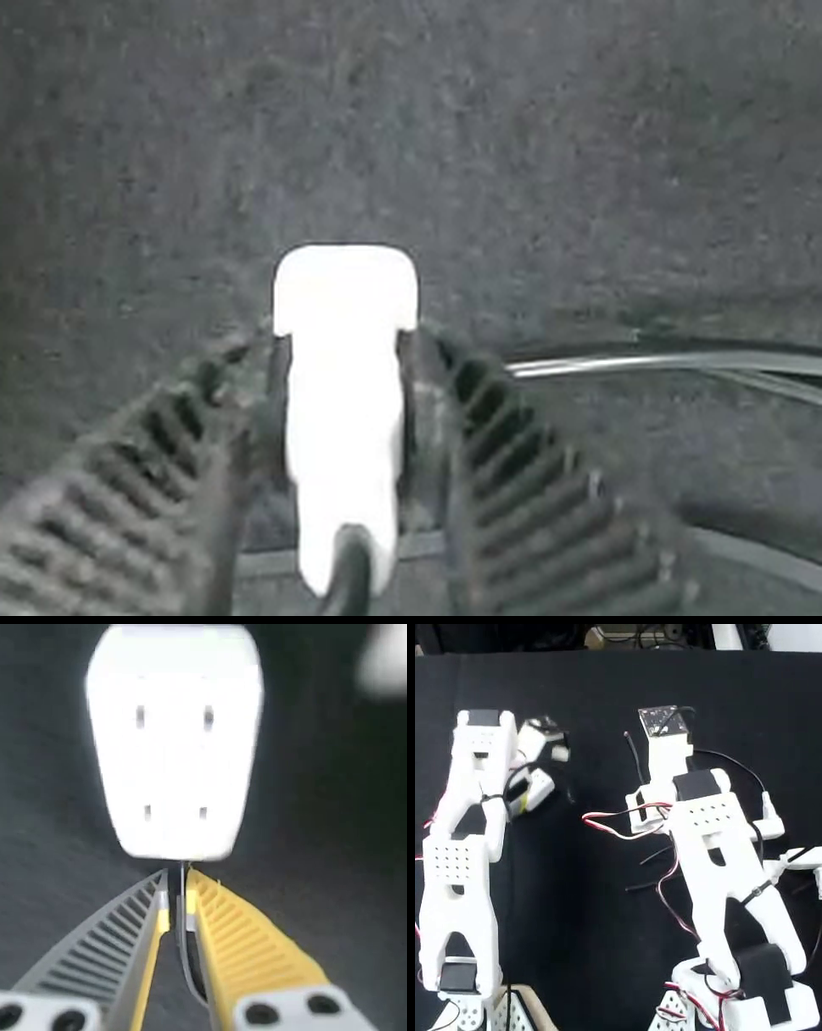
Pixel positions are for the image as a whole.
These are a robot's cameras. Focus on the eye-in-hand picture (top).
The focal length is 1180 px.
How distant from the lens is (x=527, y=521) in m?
0.101

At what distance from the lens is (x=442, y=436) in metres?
0.115

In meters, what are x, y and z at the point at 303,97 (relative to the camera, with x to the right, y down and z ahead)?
(-0.018, -0.034, 0.192)

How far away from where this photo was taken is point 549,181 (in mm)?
193

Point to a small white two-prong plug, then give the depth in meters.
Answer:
[348,346], 0.128 meters

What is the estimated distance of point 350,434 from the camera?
0.405 ft

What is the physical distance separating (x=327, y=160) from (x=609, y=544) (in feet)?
0.362

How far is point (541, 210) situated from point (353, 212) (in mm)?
31

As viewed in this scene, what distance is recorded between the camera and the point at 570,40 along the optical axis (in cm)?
18.7

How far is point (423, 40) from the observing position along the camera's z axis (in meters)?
0.188

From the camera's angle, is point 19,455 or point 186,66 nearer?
point 186,66

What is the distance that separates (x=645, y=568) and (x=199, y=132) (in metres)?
0.124

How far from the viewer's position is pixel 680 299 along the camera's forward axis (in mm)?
197

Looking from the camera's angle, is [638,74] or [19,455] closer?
[638,74]

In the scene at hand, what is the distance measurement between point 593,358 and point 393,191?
0.144ft

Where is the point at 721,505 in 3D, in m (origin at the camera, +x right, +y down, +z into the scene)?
(0.053, 0.033, 0.206)

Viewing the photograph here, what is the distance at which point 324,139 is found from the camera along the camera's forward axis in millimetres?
194

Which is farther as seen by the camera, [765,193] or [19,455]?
[19,455]
